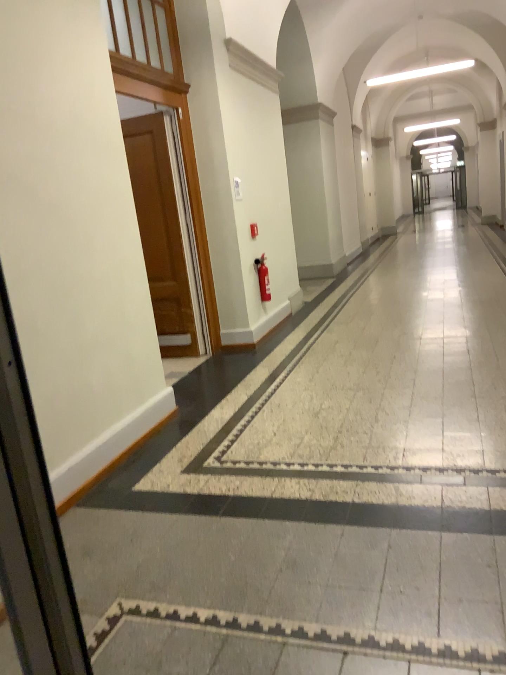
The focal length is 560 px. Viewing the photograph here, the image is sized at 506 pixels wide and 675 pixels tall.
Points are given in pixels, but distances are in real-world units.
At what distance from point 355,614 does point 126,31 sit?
4.42m

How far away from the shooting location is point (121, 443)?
11.4 feet

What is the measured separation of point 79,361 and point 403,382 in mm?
2422

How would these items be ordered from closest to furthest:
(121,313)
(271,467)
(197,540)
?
(197,540), (271,467), (121,313)

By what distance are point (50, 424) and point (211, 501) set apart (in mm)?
910

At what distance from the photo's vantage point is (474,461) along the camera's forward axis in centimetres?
292

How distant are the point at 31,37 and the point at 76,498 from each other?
244 centimetres

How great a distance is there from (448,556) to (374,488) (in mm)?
618

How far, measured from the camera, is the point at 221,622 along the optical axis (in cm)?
198

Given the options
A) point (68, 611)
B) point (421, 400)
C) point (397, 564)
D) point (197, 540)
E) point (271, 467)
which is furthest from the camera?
point (421, 400)

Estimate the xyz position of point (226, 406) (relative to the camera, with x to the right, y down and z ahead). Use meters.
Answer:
(-0.19, 0.58, 4.26)

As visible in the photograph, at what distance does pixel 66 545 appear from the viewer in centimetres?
259

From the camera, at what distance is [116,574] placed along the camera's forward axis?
2330mm

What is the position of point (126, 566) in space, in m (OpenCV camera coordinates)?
(-0.53, 1.00, 2.38)

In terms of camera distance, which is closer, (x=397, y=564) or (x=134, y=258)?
(x=397, y=564)

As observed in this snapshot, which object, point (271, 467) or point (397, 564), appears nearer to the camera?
point (397, 564)

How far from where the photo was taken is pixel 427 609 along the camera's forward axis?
6.31 ft

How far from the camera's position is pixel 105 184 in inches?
137

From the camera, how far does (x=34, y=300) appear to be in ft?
9.27

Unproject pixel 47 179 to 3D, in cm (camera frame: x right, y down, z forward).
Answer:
(-108, -79, 296)

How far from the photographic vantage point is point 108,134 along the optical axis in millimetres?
3543

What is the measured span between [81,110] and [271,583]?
2.76 metres
